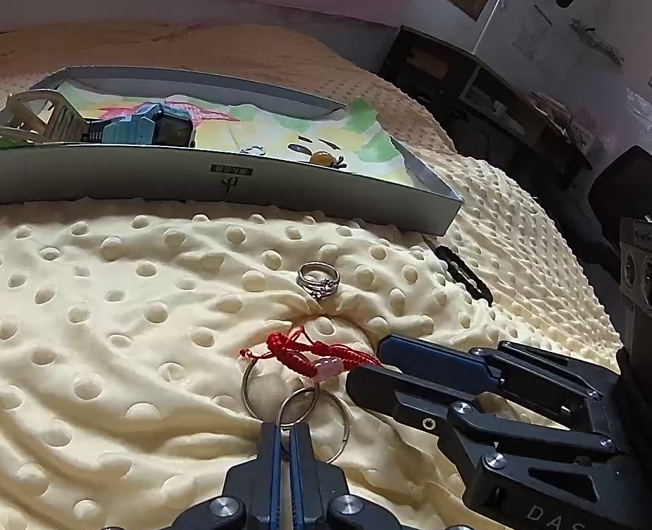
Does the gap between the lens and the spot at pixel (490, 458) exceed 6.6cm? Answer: yes
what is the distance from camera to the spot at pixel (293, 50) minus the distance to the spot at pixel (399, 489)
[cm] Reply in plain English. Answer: The spot at pixel (293, 50) is farther by 61.9cm.
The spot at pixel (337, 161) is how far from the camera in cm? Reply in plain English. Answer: Estimated at 26.5cm.
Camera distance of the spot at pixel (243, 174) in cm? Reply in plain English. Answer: The spot at pixel (243, 174) sits about 19.3cm away.
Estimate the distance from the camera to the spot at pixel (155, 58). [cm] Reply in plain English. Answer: Roughly 66.1cm.
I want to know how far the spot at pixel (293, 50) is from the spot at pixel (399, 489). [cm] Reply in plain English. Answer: They're about 85.1cm apart.
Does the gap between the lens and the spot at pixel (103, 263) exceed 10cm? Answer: yes
